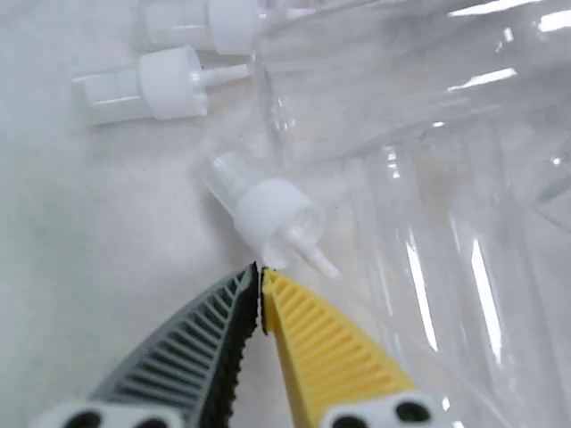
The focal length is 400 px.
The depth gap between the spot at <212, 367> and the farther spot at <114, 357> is 61 mm.
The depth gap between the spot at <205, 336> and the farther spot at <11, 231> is 67 mm.
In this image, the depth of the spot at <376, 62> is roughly 148 mm.
